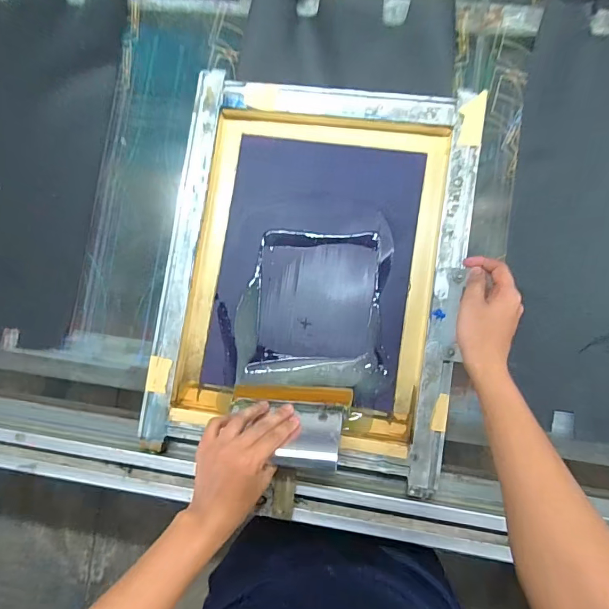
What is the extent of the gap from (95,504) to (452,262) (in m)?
1.471

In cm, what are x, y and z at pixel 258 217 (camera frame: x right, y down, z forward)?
(-6.7, -12.5, 61.1)

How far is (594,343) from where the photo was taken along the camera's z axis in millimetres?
553

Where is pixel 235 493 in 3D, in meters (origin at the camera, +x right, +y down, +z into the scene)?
(-0.071, 0.195, 0.433)

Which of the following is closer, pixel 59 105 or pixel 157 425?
pixel 157 425

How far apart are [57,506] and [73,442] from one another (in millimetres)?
1075

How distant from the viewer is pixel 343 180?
0.600 m

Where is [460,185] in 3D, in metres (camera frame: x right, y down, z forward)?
(0.207, -0.159, 0.560)

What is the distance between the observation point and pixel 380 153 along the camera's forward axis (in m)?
0.592

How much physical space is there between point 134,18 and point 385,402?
2.267 ft

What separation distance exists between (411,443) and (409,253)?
25.2 cm

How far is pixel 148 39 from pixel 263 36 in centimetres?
17.9

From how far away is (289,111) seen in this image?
597mm

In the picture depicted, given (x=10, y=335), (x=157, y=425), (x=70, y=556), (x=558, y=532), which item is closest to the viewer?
(x=558, y=532)

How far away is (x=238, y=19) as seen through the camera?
647 millimetres

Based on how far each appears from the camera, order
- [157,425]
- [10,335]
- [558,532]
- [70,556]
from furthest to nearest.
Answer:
[70,556], [10,335], [157,425], [558,532]

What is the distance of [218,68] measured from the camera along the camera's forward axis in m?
0.624

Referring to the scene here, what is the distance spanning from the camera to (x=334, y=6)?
0.636 m

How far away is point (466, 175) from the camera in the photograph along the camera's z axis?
56.0 centimetres

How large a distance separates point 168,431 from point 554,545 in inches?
17.78

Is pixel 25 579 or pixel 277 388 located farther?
pixel 25 579

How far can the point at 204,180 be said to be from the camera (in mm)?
601

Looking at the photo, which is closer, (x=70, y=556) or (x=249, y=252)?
(x=249, y=252)
